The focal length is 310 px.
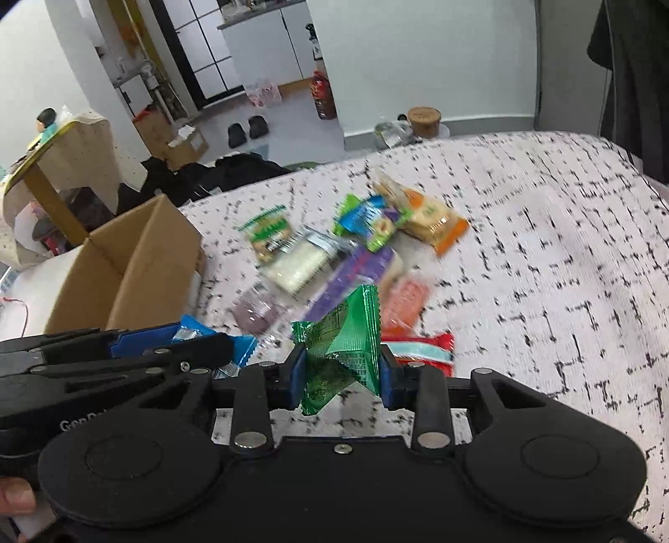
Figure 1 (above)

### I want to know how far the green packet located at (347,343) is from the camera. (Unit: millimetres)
122

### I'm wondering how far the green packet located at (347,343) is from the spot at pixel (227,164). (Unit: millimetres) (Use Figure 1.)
1108

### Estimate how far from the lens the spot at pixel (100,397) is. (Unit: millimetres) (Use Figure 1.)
71

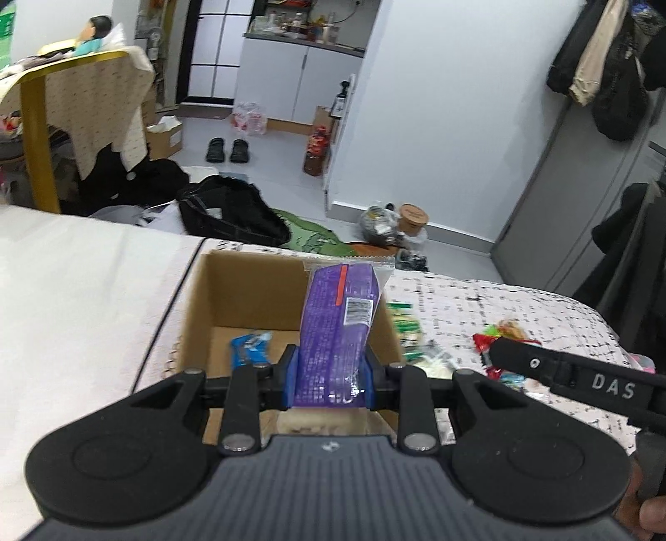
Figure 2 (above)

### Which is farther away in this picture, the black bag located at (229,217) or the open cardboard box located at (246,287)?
black bag

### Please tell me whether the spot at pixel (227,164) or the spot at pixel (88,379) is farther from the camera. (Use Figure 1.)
spot at pixel (227,164)

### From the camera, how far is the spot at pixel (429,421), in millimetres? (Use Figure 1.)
64

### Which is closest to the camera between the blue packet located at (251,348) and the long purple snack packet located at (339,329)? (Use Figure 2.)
long purple snack packet

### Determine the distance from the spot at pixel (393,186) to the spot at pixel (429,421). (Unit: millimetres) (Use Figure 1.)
244

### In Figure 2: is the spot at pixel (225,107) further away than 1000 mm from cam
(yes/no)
yes

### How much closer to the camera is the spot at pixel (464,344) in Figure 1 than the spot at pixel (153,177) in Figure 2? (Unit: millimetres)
906

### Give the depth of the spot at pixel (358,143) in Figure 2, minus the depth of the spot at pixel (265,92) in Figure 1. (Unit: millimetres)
-741

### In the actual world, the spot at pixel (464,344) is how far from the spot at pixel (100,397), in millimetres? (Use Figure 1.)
218

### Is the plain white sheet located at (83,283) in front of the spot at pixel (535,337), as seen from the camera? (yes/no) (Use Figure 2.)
yes

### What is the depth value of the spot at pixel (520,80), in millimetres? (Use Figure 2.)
937

